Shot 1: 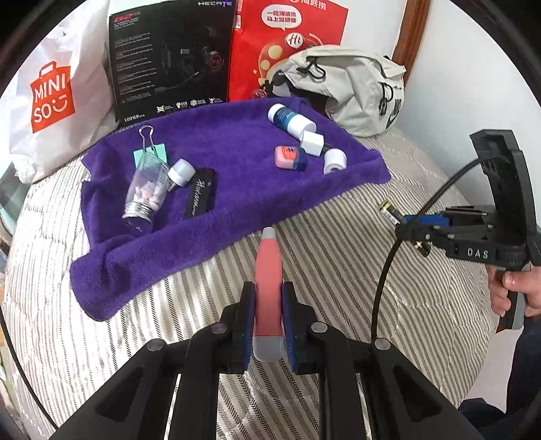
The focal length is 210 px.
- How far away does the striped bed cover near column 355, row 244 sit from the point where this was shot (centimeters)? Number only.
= 19.7
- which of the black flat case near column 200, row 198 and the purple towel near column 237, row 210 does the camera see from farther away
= black flat case
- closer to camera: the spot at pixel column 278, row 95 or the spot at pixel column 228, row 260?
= spot at pixel column 228, row 260
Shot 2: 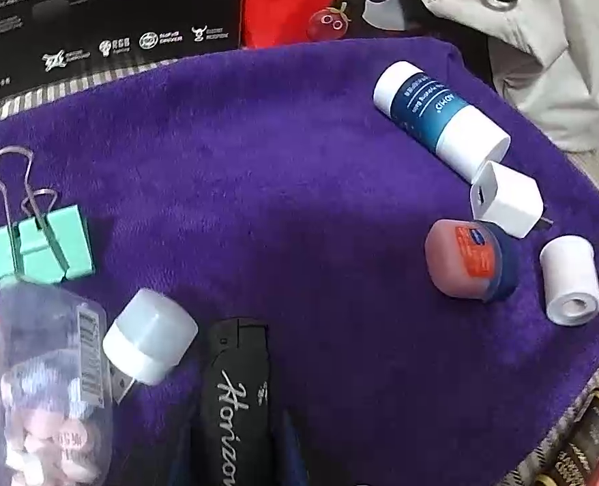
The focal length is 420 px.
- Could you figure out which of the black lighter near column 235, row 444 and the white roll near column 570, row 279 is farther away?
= white roll
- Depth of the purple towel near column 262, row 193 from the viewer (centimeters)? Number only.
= 18.2
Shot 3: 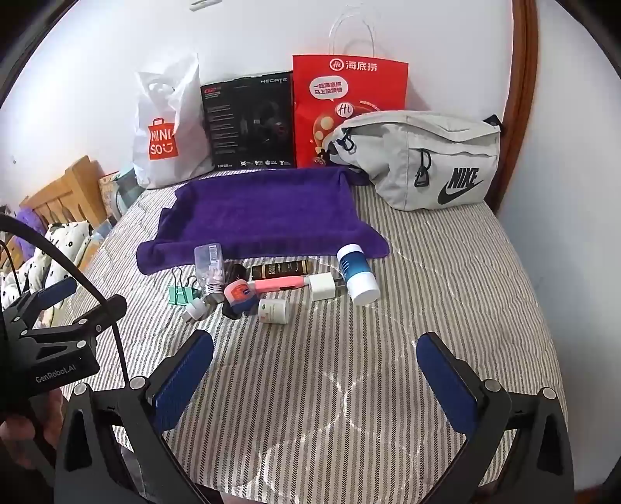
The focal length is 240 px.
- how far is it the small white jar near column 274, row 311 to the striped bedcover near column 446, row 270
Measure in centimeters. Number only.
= 25.6
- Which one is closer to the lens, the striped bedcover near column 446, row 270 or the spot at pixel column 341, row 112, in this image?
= striped bedcover near column 446, row 270
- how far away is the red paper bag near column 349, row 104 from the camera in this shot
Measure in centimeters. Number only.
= 38.7
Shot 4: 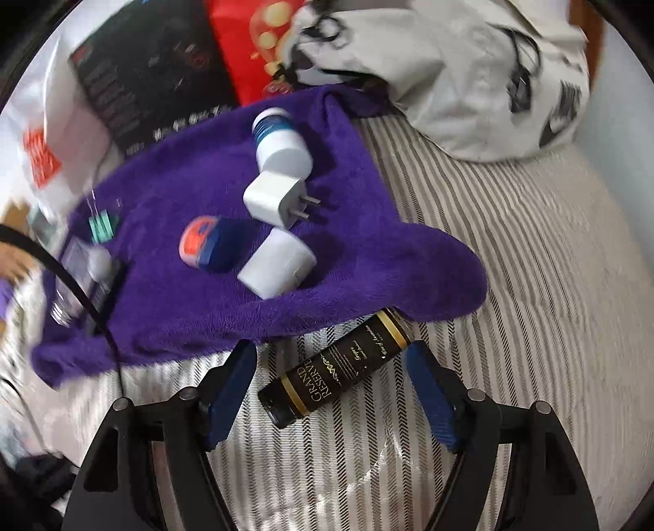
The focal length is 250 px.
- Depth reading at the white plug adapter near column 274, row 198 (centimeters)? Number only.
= 13.4
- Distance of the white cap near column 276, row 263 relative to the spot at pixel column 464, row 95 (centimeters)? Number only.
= 16.3
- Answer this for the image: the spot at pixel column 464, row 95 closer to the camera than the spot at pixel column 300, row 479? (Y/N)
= N.
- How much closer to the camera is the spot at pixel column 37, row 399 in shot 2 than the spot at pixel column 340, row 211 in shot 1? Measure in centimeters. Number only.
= 13.4
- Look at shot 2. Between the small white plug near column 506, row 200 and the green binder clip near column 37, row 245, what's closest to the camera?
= green binder clip
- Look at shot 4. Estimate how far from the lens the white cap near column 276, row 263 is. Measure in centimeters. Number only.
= 11.4
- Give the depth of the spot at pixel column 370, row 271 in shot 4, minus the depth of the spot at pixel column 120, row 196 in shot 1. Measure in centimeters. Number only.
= -7.7
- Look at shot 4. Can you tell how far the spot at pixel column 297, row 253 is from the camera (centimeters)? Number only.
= 11.6
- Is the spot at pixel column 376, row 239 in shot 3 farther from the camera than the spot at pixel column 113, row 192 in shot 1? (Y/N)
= Y.
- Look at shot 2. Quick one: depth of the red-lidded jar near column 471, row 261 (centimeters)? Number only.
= 15.5
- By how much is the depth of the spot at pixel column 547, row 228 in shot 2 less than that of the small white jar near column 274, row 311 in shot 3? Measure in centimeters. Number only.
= 4.9
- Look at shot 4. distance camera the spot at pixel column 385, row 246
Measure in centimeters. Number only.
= 10.7
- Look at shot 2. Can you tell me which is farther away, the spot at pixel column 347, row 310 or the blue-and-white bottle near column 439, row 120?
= blue-and-white bottle near column 439, row 120
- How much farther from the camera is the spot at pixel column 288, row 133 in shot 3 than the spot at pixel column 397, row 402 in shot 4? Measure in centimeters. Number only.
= 35.8
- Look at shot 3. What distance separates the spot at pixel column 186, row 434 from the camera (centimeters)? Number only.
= 17.7
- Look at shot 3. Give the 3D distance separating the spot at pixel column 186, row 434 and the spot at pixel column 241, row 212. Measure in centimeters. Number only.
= 36.4
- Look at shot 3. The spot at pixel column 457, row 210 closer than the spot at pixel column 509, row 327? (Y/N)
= N.
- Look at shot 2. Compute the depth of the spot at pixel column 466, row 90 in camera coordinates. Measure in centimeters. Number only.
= 24.5
